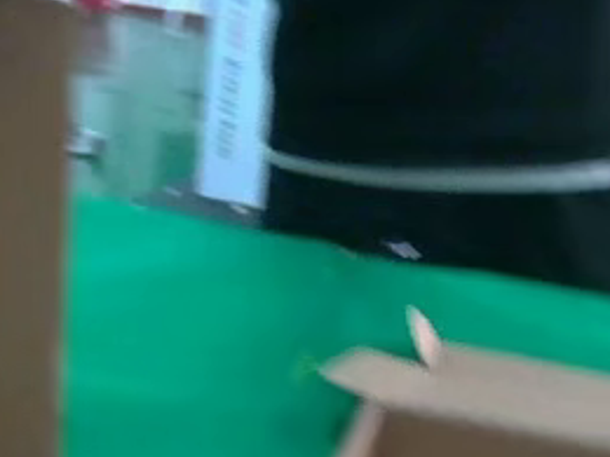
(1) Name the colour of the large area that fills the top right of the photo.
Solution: Black
(2) Compute the depth of pixel [458, 451] in camera coordinates. Report lengths in meters. Format: JSON
Solution: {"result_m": 0.461}
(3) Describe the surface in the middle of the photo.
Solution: It is a plain, bright green surface.
(4) is pixel [71, 312] further away than 1 m from cam
Format: JSON
Solution: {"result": false}
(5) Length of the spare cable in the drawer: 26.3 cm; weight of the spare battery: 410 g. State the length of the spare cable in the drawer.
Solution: The spare cable in the drawer is 26.3 cm long.
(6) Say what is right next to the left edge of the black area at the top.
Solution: A pale strip with dark markings
(7) So how far away from us is the point at [160, 399] in this picture (meters)? Format: JSON
Solution: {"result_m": 0.555}
